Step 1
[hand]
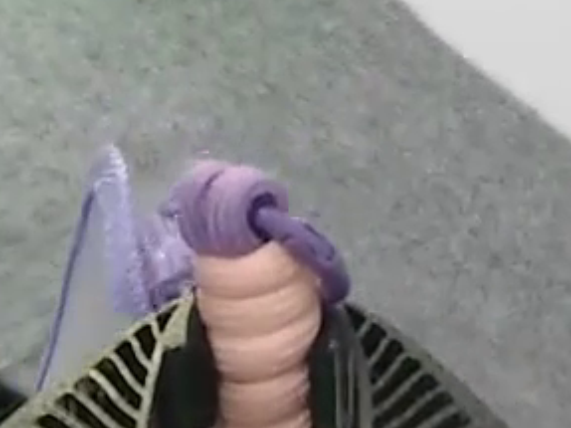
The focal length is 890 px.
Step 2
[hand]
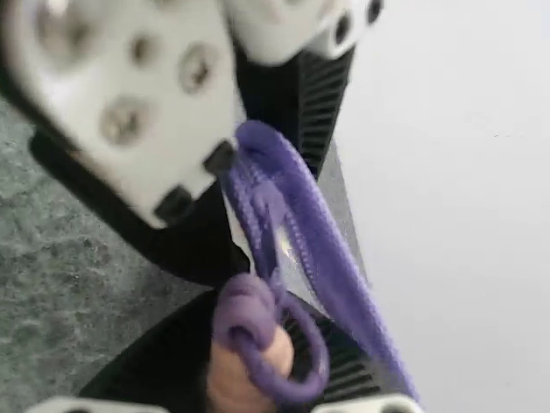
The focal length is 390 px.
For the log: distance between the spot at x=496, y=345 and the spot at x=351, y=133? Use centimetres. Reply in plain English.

Roughly 29.0 cm in a straight line.

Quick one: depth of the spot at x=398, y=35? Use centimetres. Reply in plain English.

I'd say 46.7 cm.

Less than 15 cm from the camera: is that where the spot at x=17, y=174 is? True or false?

false

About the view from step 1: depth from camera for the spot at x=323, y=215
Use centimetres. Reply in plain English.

It's roughly 43.7 cm from the lens.

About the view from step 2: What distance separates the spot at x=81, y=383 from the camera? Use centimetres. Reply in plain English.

About 19.9 cm.

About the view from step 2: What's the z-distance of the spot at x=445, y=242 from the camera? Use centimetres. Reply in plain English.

Looks like 44.6 cm.

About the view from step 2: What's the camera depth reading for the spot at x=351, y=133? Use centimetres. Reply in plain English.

It's roughly 49.9 cm from the lens.

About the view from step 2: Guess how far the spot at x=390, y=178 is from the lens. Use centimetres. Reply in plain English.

Depth: 47.6 cm.

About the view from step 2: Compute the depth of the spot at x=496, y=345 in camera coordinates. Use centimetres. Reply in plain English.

About 42.2 cm.

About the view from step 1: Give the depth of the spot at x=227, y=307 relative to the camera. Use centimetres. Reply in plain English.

It's 12.7 cm away.

